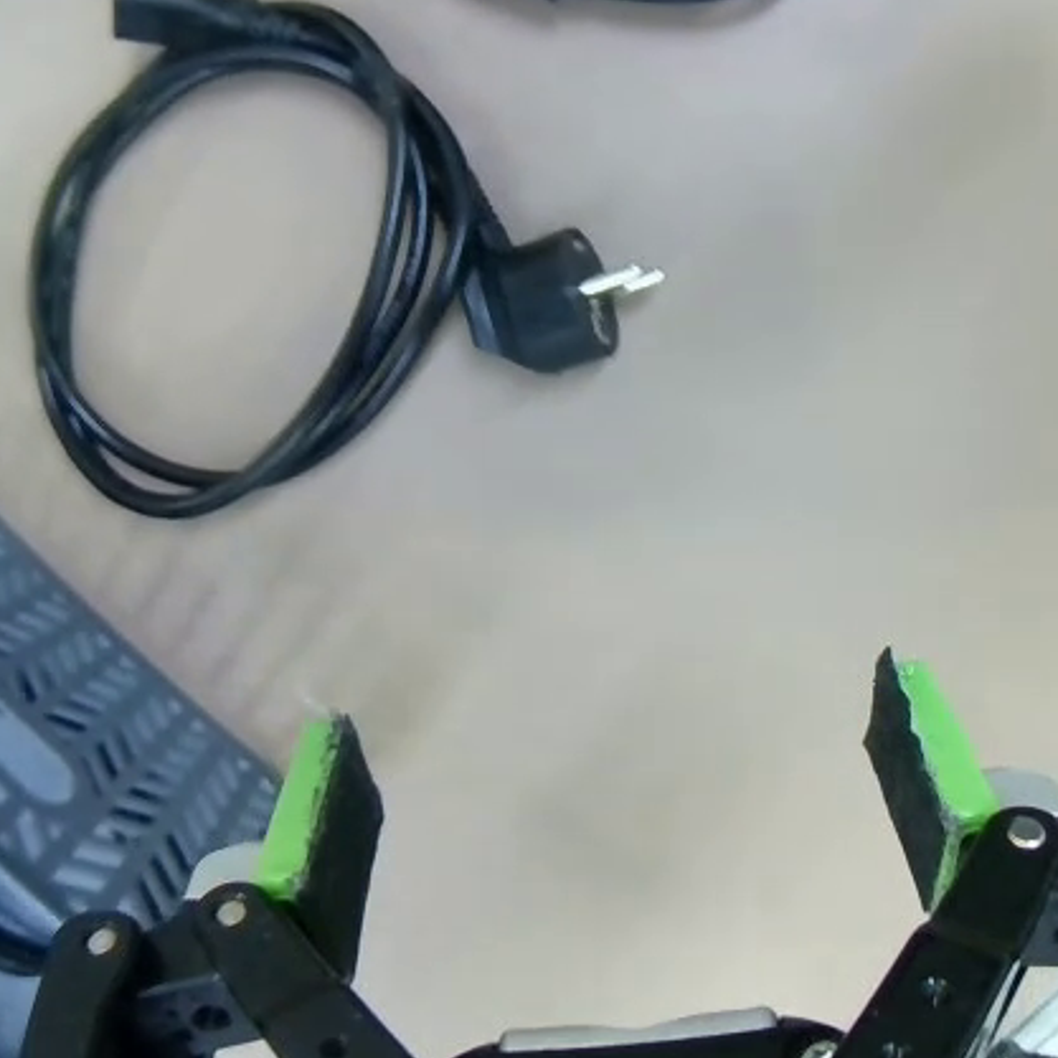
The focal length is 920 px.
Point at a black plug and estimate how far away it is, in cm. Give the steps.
Position in the image: (541, 298)
Edge pixels: (478, 264), (618, 334)
Span in the image = sqrt((618 - 478)**2 + (334 - 264)**2) = 157 px
Real span ~ 4.4 cm
Distance from the camera = focal length * real span / span in the image = 920 * 4.4 / 157 = 25.8 cm
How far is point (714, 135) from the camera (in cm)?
26.0
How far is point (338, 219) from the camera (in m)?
0.261
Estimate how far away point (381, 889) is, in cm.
30.5
